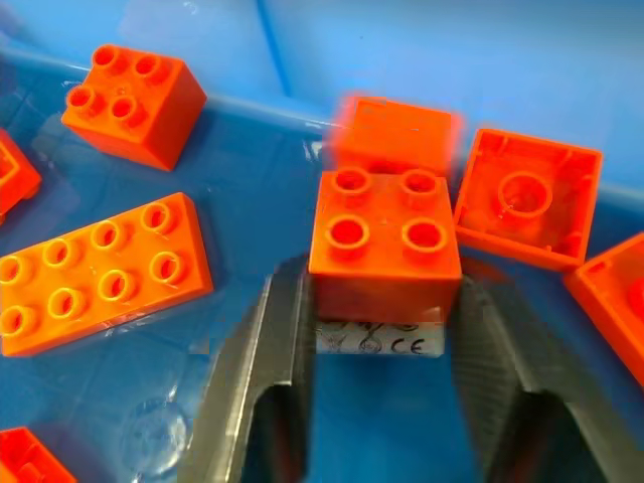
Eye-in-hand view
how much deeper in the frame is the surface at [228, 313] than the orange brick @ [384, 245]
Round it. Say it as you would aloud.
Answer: three centimetres
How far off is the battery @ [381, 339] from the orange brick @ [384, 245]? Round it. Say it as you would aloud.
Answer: three centimetres
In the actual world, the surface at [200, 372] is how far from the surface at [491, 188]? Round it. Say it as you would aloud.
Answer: nine centimetres
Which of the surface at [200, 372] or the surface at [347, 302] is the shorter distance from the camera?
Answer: the surface at [347, 302]
